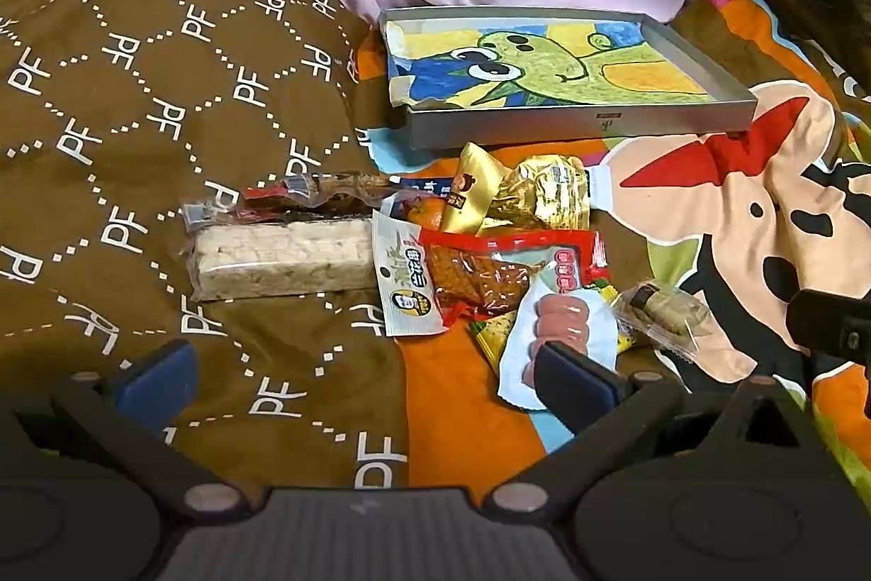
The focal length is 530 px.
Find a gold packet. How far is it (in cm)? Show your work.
Pixel: (478, 175)
Endpoints: (448, 232), (489, 154)
Size in pixels = sqrt((489 - 448)^2 + (232 - 154)^2) = 88 px
Actual size ≈ 5.6 cm
Distance from the camera = focal length * actual size / size in pixels = 530 * 5.6 / 88 = 33.7 cm
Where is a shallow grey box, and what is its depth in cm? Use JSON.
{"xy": [731, 111], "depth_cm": 39.4}
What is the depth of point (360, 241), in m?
0.316
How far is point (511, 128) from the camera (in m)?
0.396
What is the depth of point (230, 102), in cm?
37.5
